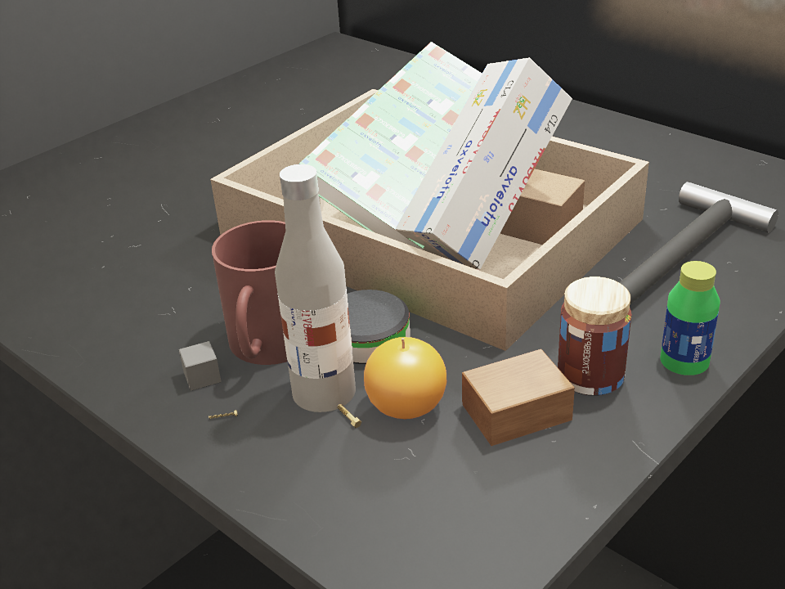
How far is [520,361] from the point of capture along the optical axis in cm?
88.2

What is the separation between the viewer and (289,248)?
0.816 metres

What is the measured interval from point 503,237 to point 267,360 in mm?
328

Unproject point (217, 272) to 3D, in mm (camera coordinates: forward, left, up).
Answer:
(926, 166, 21)

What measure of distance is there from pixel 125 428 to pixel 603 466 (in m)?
0.428

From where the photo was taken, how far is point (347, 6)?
169.8 cm

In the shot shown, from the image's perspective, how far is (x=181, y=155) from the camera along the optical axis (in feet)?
4.429

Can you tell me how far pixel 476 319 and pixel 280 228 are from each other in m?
0.213

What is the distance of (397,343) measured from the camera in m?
0.866

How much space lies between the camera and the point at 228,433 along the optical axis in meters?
0.882

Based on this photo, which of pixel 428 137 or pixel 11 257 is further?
pixel 11 257

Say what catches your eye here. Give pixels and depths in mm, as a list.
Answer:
- bolt [350,416]: 883 mm
- box [545,206]: 1078 mm

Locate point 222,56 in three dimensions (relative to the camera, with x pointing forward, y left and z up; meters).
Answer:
(1.555, 0.270, 0.377)

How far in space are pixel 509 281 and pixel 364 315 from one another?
14.6cm

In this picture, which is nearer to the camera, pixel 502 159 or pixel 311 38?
pixel 502 159

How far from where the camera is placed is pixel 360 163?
41.48 inches

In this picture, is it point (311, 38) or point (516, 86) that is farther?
point (311, 38)

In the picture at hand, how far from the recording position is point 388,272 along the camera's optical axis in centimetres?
101.1
